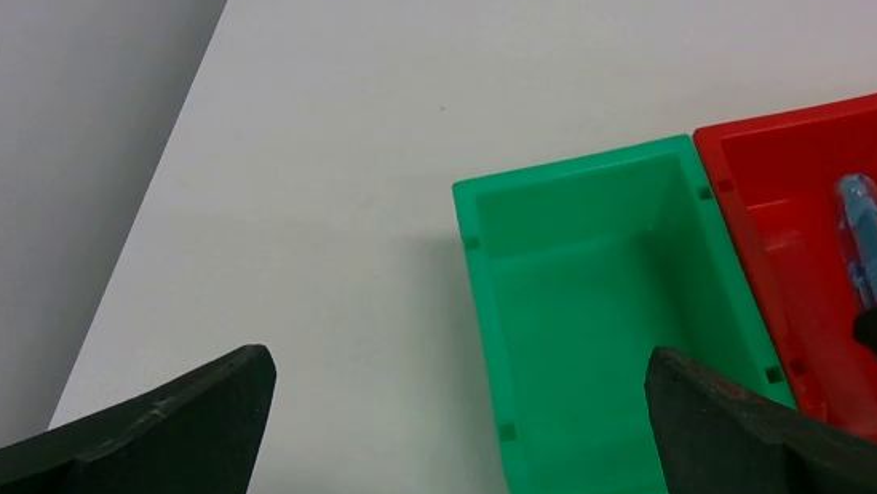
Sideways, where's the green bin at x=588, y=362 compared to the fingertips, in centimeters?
6.5 to the right

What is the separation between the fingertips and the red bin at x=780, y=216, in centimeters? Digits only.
28.1

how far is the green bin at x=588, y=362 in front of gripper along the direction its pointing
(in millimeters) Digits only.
103

